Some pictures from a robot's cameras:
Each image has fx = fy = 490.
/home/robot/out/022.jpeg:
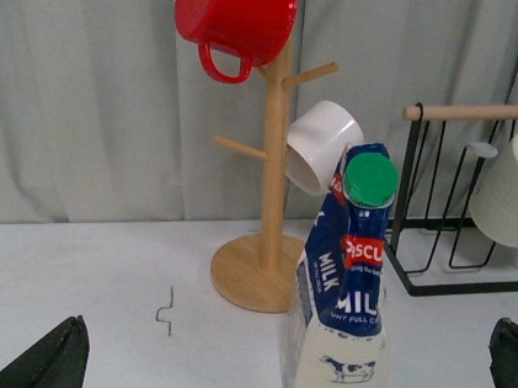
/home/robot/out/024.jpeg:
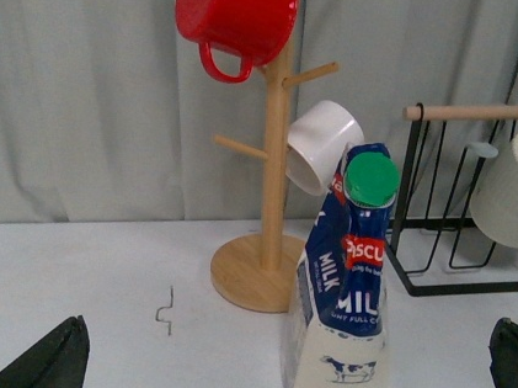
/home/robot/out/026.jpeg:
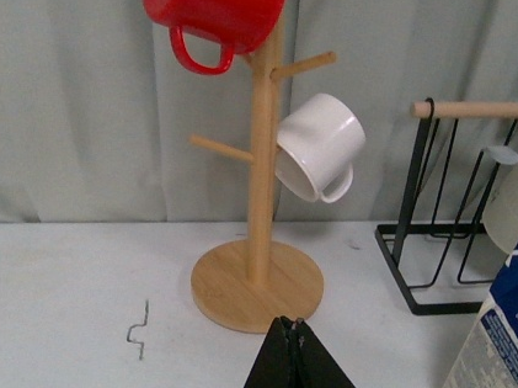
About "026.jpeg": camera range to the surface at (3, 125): 46.4 cm
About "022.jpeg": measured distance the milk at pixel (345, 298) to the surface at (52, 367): 23.4 cm
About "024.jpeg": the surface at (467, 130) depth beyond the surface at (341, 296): 25.7 cm
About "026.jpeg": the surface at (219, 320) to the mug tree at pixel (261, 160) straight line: 14.5 cm
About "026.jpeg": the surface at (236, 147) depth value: 49.2 cm
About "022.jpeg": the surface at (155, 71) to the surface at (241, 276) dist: 22.6 cm
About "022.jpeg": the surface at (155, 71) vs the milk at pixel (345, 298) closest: the milk at pixel (345, 298)
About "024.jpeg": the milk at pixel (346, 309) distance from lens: 29.2 cm
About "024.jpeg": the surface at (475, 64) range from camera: 52.3 cm
